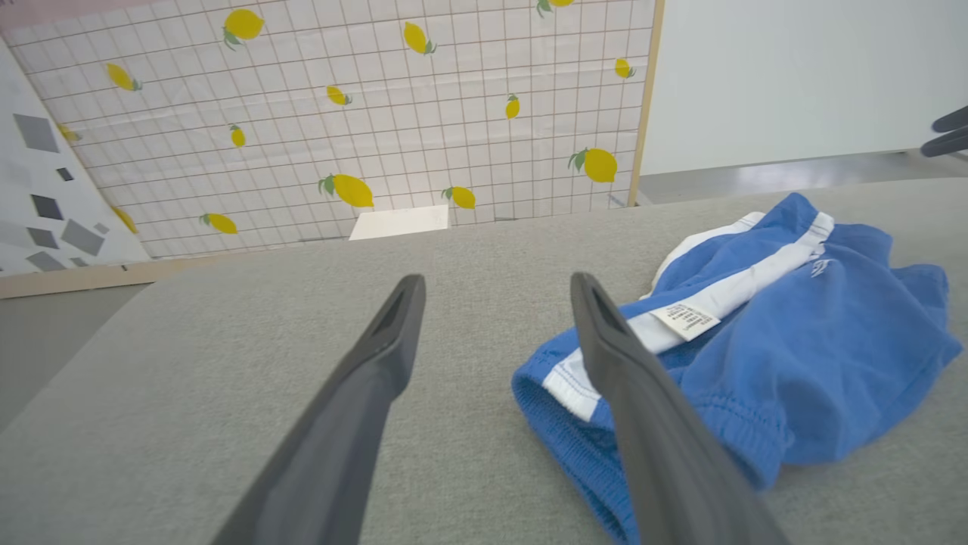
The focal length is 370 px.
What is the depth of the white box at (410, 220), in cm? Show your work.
Actual span: about 22.7 cm
Edges: (353, 227), (448, 217)
Span in the image = sqrt((448 - 353)^2 + (227 - 217)^2) = 96 px
Depth = focal length * actual span / span in the image = 370 * 22.7 / 96 = 87.5 cm
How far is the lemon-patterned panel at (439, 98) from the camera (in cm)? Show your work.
Actual span: about 124.4 cm
Edges: (71, 139), (646, 75)
Span in the image = sqrt((646 - 71)^2 + (139 - 75)^2) = 579 px
Depth = focal length * actual span / span in the image = 370 * 124.4 / 579 = 79.5 cm
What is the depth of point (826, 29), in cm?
88.7
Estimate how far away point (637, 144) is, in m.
0.854
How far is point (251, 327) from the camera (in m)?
0.299
